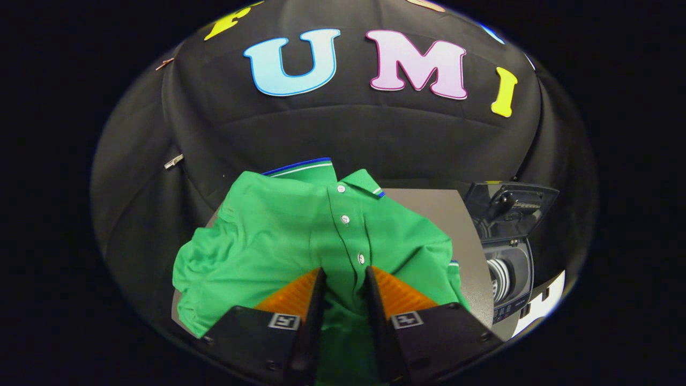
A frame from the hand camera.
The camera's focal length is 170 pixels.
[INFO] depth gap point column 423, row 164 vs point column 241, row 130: 0.140 m
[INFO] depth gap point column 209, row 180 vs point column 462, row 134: 0.143 m
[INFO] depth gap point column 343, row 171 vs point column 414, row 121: 0.174 m
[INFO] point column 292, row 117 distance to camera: 0.543 m
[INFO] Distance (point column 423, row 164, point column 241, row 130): 0.794 m
